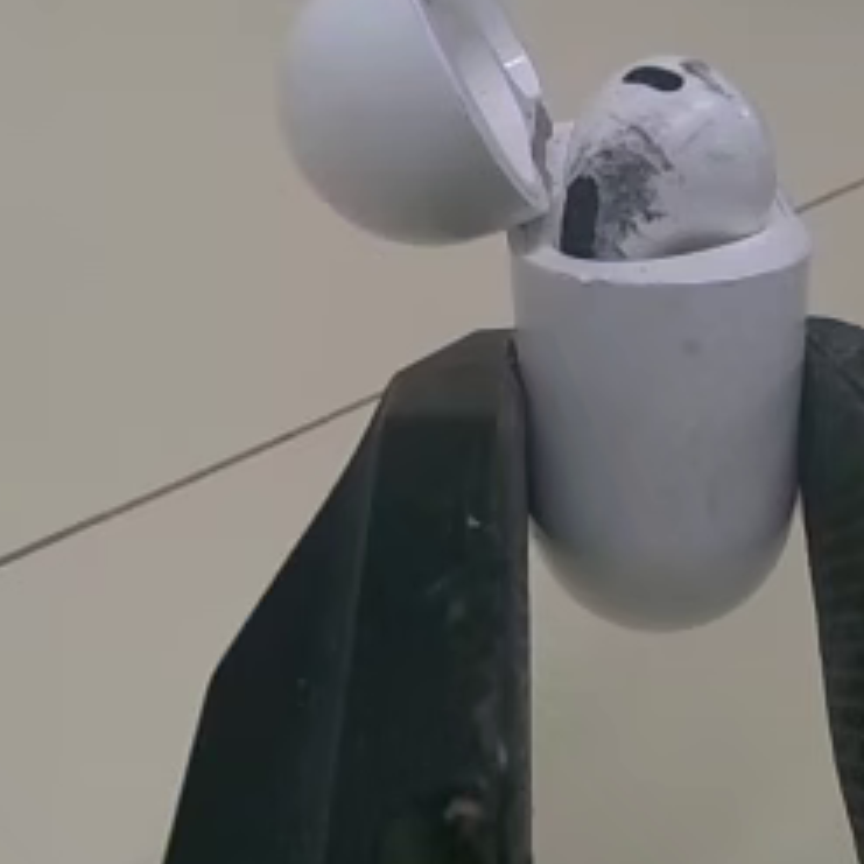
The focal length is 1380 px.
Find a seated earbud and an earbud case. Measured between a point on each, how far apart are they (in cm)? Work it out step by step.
Seated earbud: at (666, 155), depth ≈ 8.5 cm
Earbud case: at (655, 435), depth ≈ 8.4 cm
Offset across the image ≈ 1.7 cm
Depth offset = 8.5 - 8.4 = 0.1 cm
Distance = √(offset across the image² + depth offset²) = √(1.7² + 0.1²) = 1.7 cm
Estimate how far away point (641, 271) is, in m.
0.08
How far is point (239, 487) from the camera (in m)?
0.28
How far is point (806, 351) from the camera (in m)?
0.09
